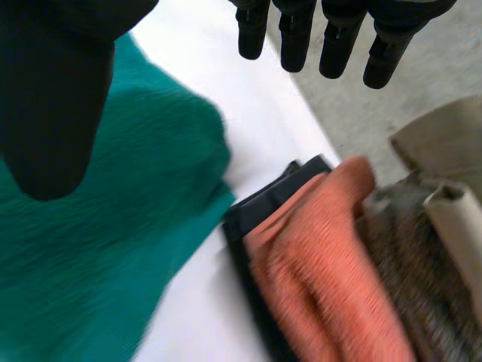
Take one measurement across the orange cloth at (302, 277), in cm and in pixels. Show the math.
True size ≈ 6.2 cm
Edge pixels: (259, 287), (369, 262)
Size in pixels = √((369 − 259)² + (287 − 262)²) = 113 px
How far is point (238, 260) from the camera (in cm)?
21.2
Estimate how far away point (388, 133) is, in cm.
53.4
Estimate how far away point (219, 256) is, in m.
0.212
